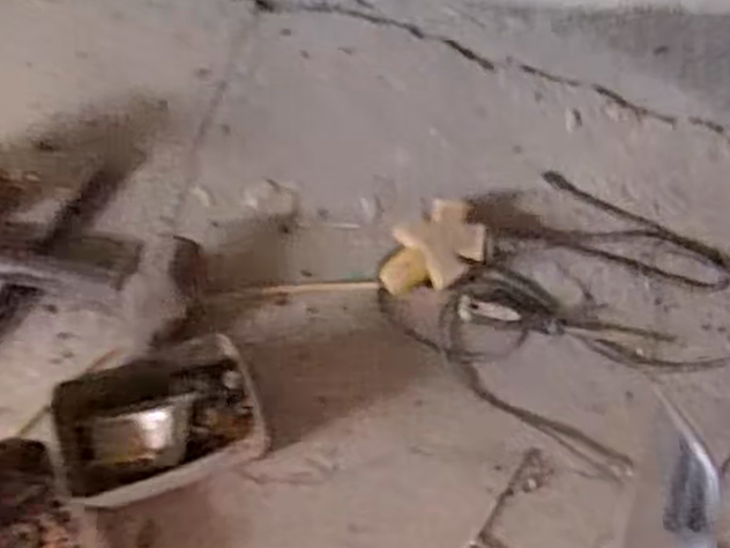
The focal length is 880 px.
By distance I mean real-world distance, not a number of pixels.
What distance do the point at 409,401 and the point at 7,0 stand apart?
0.681 metres

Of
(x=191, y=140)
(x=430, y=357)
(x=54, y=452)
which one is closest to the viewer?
(x=54, y=452)

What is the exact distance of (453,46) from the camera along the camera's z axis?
102.7cm

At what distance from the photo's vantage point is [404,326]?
0.915m

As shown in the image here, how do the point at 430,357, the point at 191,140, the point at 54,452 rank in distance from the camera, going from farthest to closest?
the point at 191,140, the point at 430,357, the point at 54,452

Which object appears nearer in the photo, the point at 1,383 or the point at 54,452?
the point at 54,452

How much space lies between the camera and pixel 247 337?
0.905 m

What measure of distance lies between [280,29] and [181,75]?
12.8 cm

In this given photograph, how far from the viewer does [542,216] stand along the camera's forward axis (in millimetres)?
944

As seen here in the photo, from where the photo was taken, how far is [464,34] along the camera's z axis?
102.6 centimetres

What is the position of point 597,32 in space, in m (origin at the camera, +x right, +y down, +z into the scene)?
(0.272, -0.281, 1.012)

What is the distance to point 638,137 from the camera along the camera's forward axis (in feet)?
3.224

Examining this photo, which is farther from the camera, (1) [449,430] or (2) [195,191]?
(2) [195,191]

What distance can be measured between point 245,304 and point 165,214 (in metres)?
0.145

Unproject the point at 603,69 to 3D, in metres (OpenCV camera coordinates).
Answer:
(0.275, -0.235, 0.999)

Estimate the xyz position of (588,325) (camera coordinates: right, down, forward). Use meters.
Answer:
(0.234, 0.054, 0.910)

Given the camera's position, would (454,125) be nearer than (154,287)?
No

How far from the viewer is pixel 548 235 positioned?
0.929 metres

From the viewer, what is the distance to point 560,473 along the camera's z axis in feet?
2.823

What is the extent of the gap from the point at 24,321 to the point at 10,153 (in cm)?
19.2

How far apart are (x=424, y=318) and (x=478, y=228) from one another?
0.358ft

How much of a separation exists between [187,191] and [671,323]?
54.1 cm

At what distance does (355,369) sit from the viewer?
0.909m
